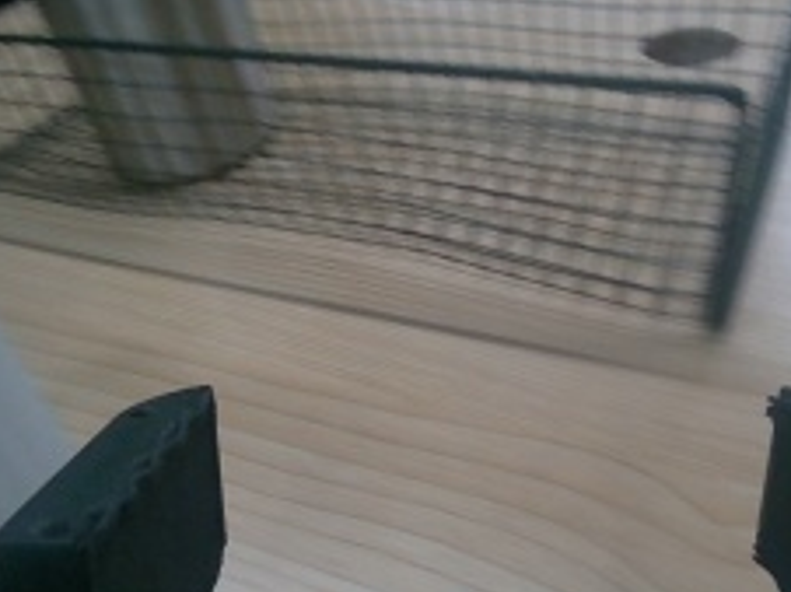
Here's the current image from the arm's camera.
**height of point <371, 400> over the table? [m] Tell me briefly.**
Measured up from the table, point <371, 400> is at 0.00 metres.

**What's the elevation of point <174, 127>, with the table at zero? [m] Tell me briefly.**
Measured up from the table, point <174, 127> is at 0.03 metres.

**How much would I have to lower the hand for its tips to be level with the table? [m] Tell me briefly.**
The fingertips are 0.08 metres off the table.

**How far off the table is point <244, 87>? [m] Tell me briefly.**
Measured up from the table, point <244, 87> is at 0.03 metres.

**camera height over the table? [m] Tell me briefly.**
The camera is 0.17 metres above the table.

